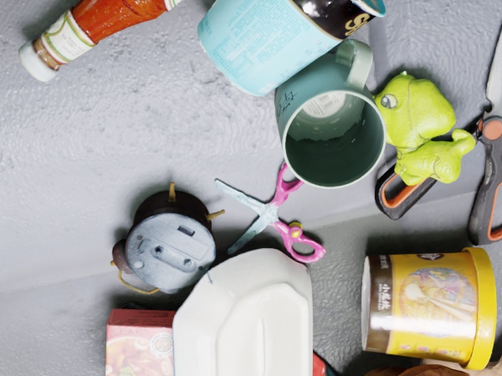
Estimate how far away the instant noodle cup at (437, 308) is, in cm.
74.7
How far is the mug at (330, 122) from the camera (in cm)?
63.1
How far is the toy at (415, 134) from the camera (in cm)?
67.3
